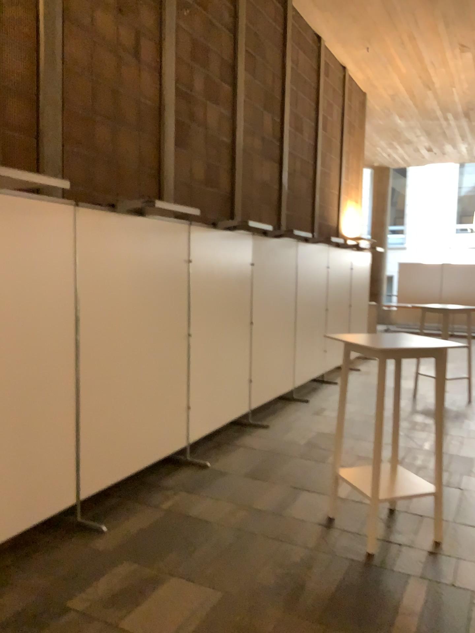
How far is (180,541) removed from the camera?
120 inches

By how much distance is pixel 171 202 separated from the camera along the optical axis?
4.34 m

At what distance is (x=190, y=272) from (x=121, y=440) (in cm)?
143

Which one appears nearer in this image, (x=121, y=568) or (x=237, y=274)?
(x=121, y=568)

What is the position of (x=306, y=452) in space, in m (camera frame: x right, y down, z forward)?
(0.60, 1.22, 4.54)

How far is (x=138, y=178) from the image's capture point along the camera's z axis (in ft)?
13.3

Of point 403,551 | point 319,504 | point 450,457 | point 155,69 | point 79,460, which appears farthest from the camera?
point 450,457

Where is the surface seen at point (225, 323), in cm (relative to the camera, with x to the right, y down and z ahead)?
(-10, 13, 478)

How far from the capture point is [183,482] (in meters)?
3.93

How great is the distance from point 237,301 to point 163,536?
2338 mm

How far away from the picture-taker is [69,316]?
10.2 ft

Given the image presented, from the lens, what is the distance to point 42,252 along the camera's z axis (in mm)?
2930

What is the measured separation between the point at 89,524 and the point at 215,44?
4118 mm

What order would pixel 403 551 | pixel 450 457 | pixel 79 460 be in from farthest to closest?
pixel 450 457 > pixel 79 460 > pixel 403 551

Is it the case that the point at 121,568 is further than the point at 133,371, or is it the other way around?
the point at 133,371

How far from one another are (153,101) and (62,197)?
1486 millimetres

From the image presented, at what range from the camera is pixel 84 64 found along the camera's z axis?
3.47 metres

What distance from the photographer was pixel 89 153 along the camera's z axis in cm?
354

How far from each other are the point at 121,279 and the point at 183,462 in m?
1.66

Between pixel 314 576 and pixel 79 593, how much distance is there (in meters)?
1.17

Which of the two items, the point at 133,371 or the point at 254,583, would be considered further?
the point at 133,371

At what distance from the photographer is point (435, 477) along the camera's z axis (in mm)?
3193

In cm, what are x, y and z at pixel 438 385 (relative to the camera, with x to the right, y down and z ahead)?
(115, 44, 305)
